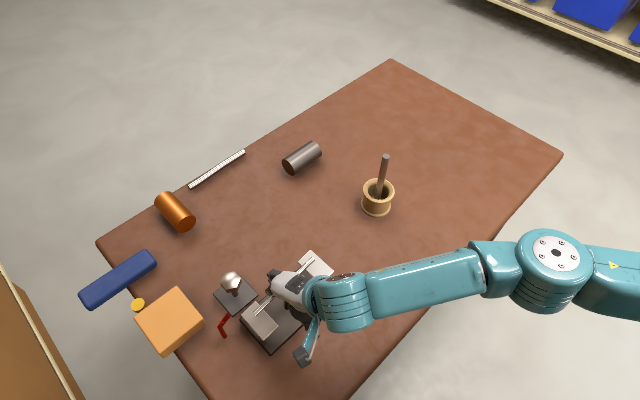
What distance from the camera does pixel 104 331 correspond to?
5.007ft

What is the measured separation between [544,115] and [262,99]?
5.550ft

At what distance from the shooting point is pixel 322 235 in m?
0.937

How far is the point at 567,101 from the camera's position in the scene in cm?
242.2

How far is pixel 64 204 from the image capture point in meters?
1.890

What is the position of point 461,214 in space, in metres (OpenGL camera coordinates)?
(0.354, -0.036, -0.981)

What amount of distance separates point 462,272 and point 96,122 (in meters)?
2.321

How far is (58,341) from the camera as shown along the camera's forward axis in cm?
150.0

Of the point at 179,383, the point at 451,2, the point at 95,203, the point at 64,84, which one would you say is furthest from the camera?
the point at 451,2

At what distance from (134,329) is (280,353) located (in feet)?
3.345

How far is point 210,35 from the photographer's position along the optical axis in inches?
110.54

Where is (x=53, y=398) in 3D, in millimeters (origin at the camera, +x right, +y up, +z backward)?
(-743, -553, -1094)

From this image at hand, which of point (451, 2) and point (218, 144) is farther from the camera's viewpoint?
point (451, 2)

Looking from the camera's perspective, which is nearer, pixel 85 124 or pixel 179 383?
pixel 179 383

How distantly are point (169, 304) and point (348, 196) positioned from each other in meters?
0.488

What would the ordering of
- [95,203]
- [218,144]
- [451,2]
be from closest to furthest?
[95,203]
[218,144]
[451,2]

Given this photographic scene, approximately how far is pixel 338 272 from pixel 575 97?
7.700 ft

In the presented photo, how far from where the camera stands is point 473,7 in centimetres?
311.3

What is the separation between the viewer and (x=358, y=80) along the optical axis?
130.6 centimetres

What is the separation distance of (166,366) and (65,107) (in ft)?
5.647

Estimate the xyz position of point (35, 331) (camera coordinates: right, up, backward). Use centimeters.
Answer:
(-96.5, -44.6, -133.2)

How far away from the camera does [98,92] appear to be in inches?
94.60
